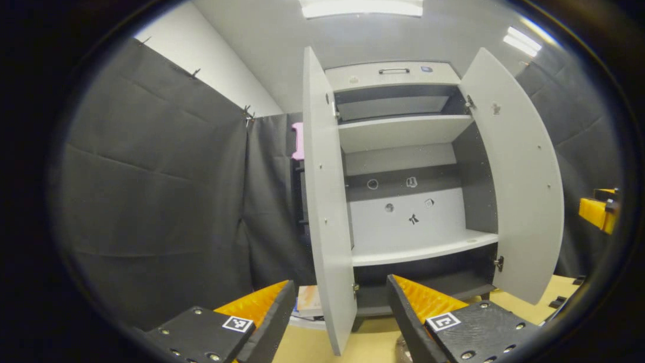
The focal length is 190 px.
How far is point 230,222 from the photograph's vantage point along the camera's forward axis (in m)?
1.067

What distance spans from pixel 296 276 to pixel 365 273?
59.4 cm

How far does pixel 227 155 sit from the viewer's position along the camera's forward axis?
1177mm

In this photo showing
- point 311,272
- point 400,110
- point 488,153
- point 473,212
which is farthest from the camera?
point 311,272

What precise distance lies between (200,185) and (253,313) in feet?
3.510

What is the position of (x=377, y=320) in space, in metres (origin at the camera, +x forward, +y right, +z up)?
(0.463, 0.181, -0.554)

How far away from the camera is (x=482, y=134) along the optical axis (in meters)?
0.422

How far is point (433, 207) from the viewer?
0.671m

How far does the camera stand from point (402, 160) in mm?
766

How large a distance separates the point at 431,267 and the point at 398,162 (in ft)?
1.769

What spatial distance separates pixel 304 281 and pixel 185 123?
4.378 feet

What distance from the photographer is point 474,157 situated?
1.703 feet

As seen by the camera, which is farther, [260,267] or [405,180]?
[260,267]

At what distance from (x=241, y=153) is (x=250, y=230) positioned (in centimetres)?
63.9

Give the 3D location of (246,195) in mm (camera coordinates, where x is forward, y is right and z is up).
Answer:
(1248, -542, -110)

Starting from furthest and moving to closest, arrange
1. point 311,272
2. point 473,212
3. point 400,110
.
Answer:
point 311,272, point 400,110, point 473,212

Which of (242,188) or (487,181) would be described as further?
(242,188)

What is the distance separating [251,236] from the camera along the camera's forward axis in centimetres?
117.2

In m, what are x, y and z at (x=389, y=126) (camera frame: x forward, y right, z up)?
(0.597, 0.229, 0.218)

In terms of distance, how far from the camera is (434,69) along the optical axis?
50.9 cm

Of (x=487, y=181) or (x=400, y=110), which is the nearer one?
(x=487, y=181)

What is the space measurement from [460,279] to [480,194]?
1.231ft

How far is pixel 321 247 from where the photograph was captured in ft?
0.970
